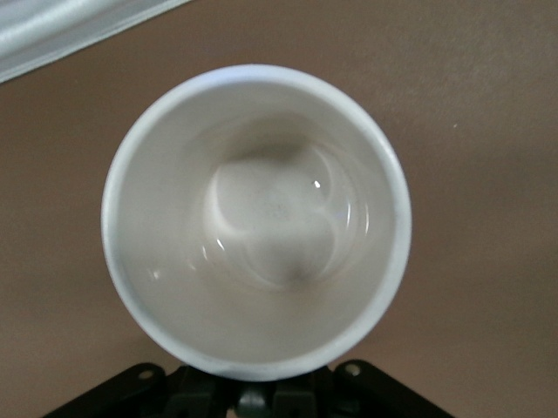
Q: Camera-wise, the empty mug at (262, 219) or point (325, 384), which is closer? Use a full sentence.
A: Of the empty mug at (262, 219) and point (325, 384), the one in front from the camera's view is point (325, 384).
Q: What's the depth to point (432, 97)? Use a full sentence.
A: From the viewpoint of this photo, point (432, 97) is 6.7 inches away.
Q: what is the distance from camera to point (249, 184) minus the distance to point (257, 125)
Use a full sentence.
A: The difference in camera distance, point (249, 184) minus point (257, 125), is 1.0 inches.
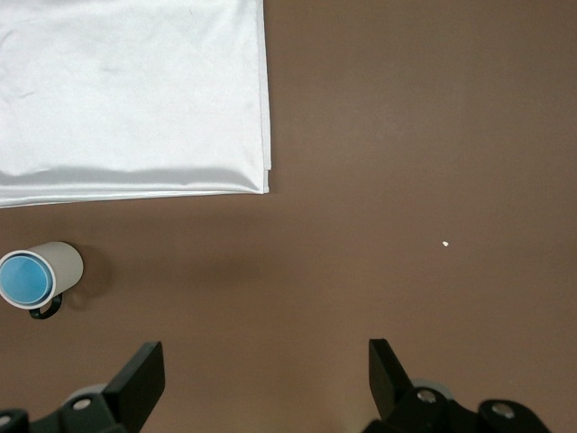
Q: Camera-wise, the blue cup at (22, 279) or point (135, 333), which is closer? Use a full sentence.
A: Of the blue cup at (22, 279) and point (135, 333), the one in front from the camera's view is the blue cup at (22, 279).
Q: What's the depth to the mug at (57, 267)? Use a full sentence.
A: From the viewpoint of this photo, the mug at (57, 267) is 20.9 inches away.
